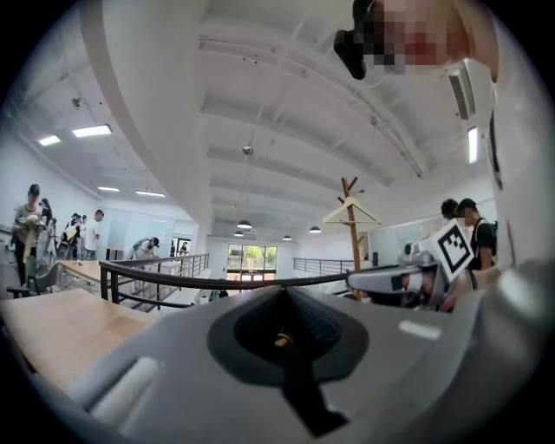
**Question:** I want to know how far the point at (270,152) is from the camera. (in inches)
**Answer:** Approximately 132.3 in

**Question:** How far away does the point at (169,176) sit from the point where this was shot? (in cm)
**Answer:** Approximately 165.8 cm

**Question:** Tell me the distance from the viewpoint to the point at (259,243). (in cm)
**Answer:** Approximately 693.9 cm

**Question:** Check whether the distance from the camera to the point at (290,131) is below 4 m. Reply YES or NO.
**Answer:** YES

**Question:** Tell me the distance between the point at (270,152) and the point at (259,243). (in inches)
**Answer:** Approximately 189.1 in

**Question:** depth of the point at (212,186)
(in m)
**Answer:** Approximately 4.569 m

